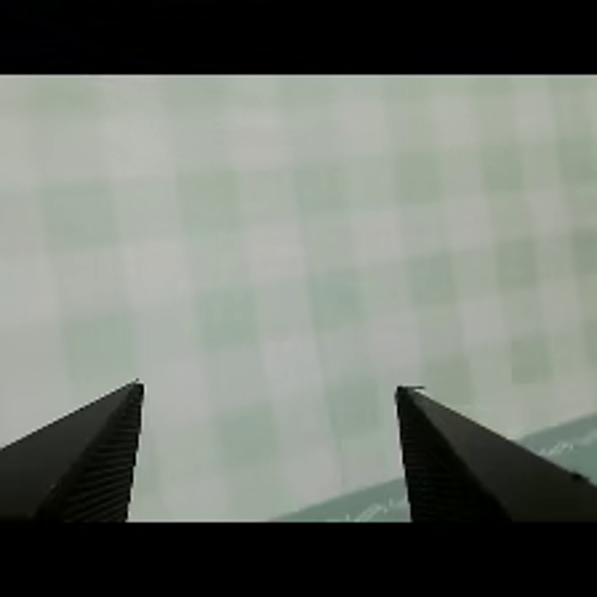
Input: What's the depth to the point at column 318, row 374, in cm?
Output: I'd estimate 42 cm.
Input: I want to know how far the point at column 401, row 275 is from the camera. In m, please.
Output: I'd estimate 0.45 m.
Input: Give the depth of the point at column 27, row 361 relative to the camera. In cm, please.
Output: It's about 36 cm away.
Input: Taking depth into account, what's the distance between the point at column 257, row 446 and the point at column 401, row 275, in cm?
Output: approx 15 cm
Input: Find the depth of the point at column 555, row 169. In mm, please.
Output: It's 501 mm away.
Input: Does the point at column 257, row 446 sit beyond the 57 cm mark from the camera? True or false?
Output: False
